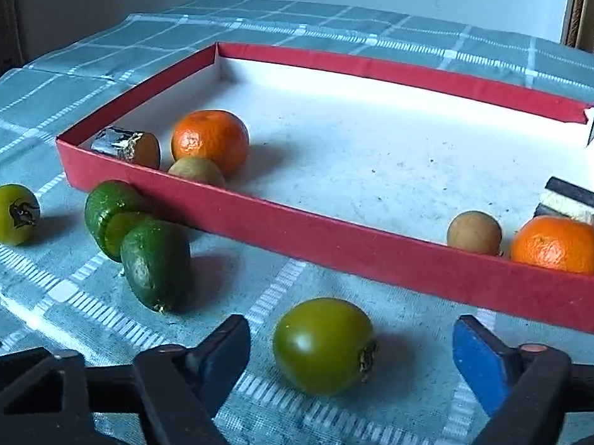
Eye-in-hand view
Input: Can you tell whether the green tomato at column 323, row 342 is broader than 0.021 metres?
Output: yes
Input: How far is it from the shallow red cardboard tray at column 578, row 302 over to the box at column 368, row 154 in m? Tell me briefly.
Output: Around 0.163 metres.
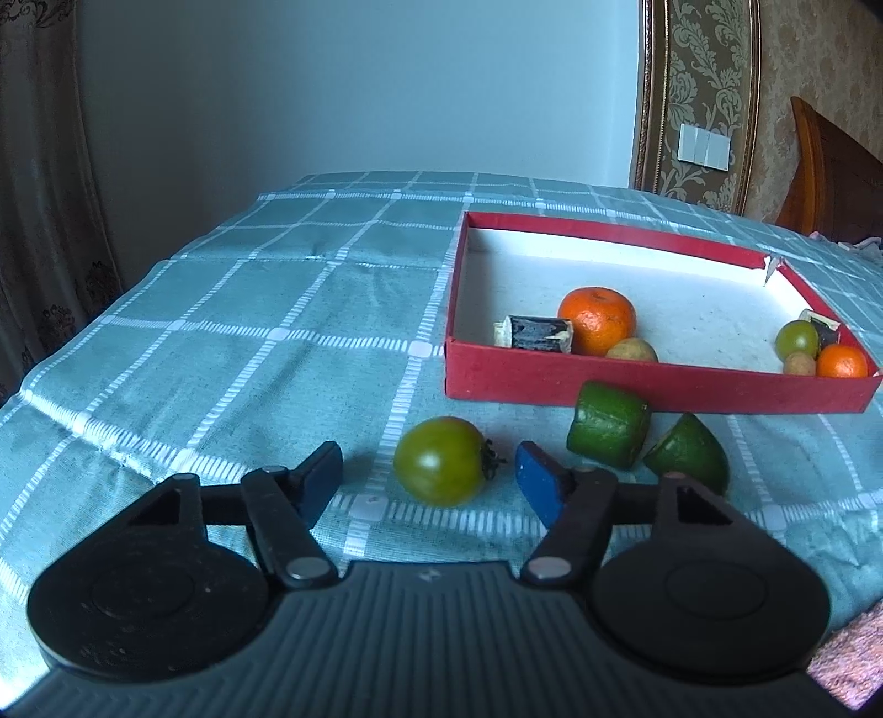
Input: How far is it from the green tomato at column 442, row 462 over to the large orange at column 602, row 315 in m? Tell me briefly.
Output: Around 0.120 metres.
